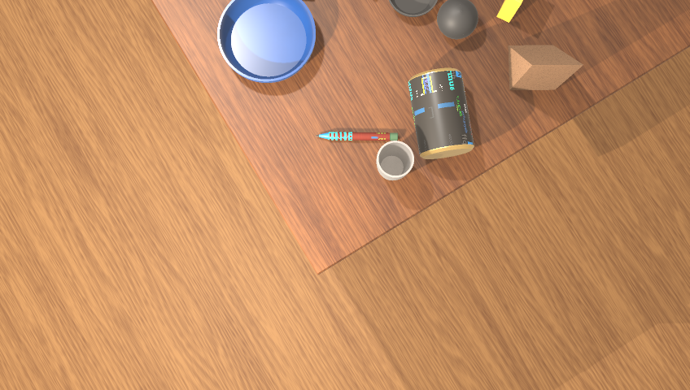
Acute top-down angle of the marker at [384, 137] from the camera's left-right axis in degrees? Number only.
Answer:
1
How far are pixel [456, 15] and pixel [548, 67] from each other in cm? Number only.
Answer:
15.1
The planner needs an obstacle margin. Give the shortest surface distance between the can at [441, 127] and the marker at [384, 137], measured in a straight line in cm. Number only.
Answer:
2.8
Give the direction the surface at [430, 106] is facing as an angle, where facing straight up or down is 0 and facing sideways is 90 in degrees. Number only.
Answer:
26
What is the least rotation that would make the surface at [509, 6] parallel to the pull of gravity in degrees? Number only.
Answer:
0
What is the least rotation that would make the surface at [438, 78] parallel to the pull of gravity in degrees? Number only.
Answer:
89
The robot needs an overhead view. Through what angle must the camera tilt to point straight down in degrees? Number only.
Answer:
6
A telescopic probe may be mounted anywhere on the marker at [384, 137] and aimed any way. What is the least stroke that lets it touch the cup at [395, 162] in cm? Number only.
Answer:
1.8
